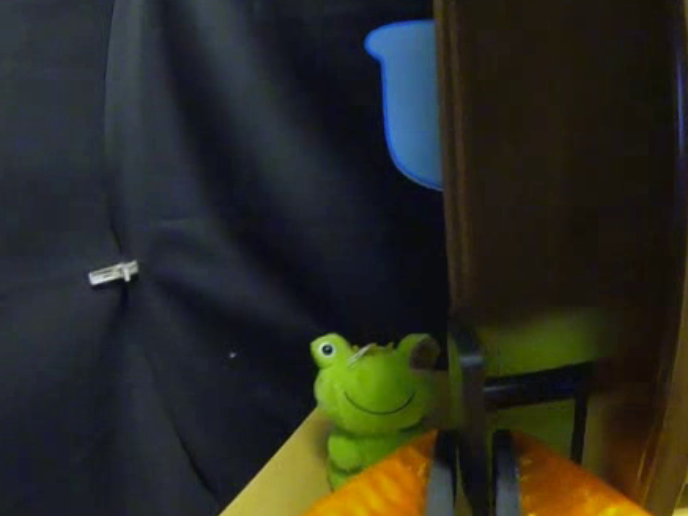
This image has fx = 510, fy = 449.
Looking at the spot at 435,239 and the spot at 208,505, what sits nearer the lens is the spot at 435,239.
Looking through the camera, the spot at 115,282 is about 87.0 centimetres away.
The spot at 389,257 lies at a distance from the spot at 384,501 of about 62.3 centimetres.
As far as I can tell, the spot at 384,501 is 10.3 centimetres from the camera.
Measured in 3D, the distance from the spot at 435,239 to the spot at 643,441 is 59.6 centimetres.
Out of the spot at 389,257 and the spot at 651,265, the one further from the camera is the spot at 389,257.
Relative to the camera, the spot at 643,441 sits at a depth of 9.8 centimetres.
